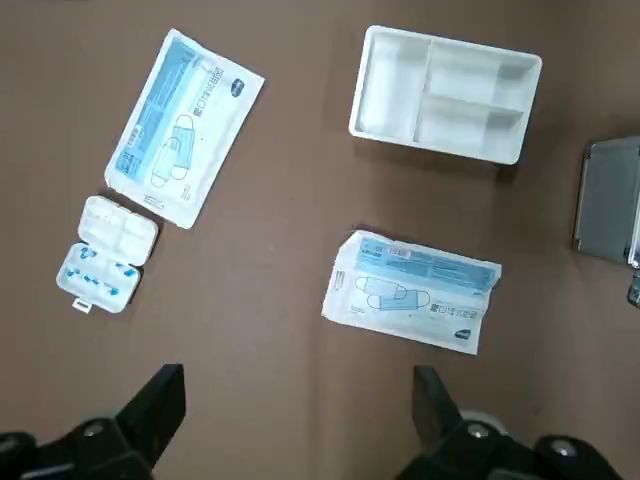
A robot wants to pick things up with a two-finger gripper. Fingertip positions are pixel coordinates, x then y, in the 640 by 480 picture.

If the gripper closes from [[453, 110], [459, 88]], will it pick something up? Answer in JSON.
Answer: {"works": true}

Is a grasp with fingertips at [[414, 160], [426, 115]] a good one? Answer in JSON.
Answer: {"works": true}

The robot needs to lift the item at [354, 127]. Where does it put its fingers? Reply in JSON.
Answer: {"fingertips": [[448, 108], [451, 88]]}

